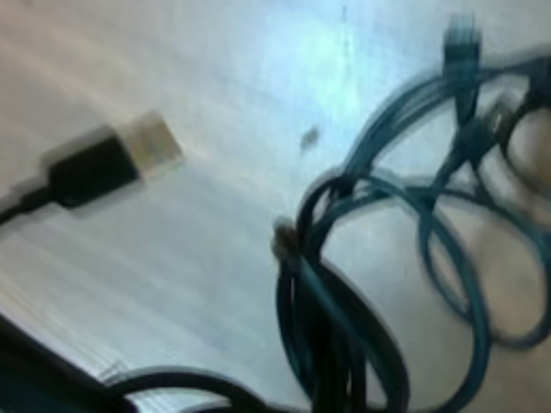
**Question:** Give me the depth of point 530,284. [mm] Roughly is fine.
**Answer:** 298 millimeters

**Question:** Does the camera see point 245,167 at a greater distance than point 481,354? Answer yes or no.
**Answer:** yes

**Question:** Can you measure point 398,141 to point 258,137? [mm] Roughly is fine.
**Answer:** 83 millimeters

**Question:** How far apart are point 171,69 and point 530,284 in real space, point to point? [mm] Roughly is fine.
**Answer:** 243 millimeters

**Question:** depth from camera for point 171,69
[mm] Roughly is fine.
**Answer:** 424 millimeters

**Question:** Could you estimate how far point 258,137 is from the camera? [mm] Roughly is fine.
**Answer:** 386 millimeters

**Question:** What distance separates point 264,258 from the camera? [mm] Roughly is fine.
**Answer:** 373 millimeters

